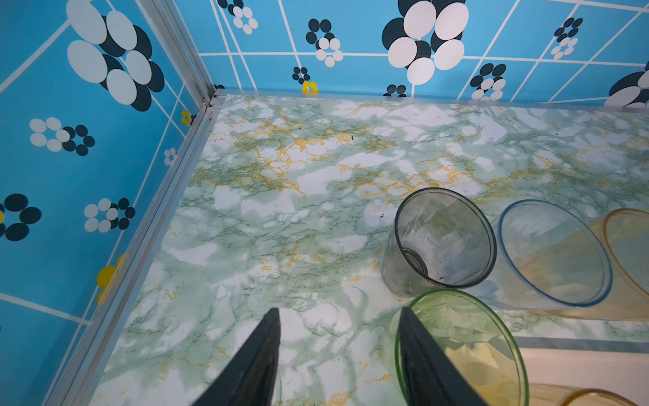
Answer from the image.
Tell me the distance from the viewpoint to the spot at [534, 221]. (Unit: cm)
22.1

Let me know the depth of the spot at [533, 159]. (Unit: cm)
41.6

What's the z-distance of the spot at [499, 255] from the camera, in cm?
19.4

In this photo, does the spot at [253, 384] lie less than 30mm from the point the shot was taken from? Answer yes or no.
no

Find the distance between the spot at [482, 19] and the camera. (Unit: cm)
40.2

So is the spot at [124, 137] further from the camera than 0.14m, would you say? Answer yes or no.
yes

